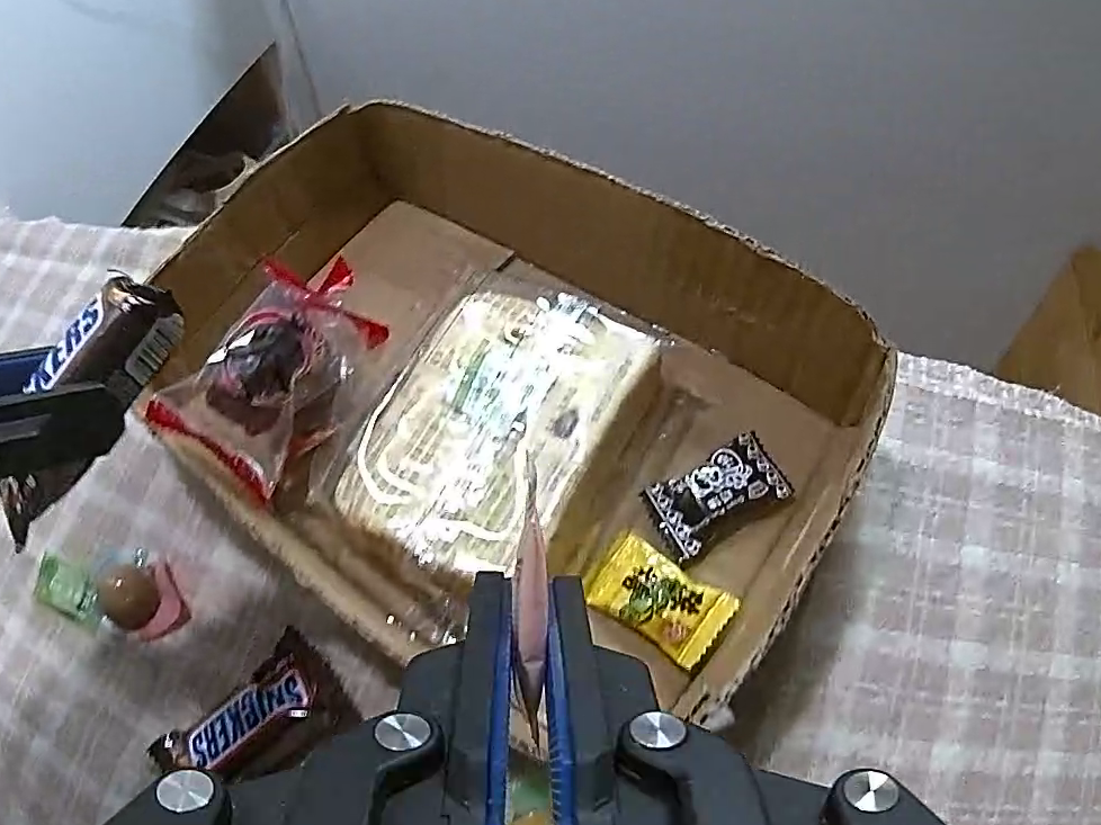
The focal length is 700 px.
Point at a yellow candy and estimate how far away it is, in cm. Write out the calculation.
Location: (660, 598)
Endpoints: (636, 633), (681, 569)
Size in pixels = √((681 - 636)² + (633 - 569)²) = 78 px
Actual size ≈ 2.6 cm
Distance from the camera = focal length · actual size / size in pixels = 700 · 2.6 / 78 = 23.3 cm
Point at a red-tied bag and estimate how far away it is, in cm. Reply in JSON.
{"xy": [277, 373], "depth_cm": 22.0}
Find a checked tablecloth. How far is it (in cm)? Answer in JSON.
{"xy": [1020, 609], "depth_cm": 20.8}
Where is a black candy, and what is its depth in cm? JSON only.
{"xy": [722, 496], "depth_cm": 23.0}
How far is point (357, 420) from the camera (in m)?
0.244
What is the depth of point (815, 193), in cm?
68.5
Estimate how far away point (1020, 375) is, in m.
0.708
